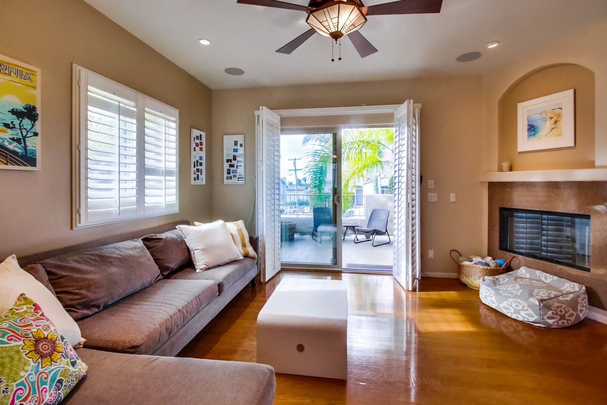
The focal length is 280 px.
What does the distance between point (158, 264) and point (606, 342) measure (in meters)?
3.59

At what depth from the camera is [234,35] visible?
258 centimetres

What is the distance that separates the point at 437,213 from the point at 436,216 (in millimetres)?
32

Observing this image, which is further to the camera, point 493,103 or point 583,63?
point 493,103

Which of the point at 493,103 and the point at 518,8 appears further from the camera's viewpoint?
the point at 493,103

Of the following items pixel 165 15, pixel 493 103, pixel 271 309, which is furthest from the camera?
pixel 493 103

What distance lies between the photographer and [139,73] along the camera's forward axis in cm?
263

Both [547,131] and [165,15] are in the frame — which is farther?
[547,131]

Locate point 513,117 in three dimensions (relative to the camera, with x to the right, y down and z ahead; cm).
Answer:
(248, -100, 327)

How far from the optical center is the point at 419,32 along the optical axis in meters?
2.50

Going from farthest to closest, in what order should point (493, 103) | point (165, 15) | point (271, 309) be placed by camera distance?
point (493, 103) > point (165, 15) > point (271, 309)

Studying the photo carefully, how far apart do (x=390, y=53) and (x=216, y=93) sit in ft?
8.05

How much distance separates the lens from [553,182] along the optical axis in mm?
2816

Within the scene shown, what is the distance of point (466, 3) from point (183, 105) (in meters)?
2.96

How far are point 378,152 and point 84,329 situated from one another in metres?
6.17

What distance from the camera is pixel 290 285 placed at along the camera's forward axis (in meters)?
2.29

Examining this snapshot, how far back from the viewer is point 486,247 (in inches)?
140

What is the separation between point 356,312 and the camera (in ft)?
8.61

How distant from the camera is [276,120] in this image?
3723 mm

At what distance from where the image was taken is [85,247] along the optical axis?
6.70 feet

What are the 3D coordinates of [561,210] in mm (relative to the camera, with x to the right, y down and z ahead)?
(2567, 80, 2754)

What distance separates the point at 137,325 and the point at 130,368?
369mm

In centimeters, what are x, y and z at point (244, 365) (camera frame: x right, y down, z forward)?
(-25, 70, 118)
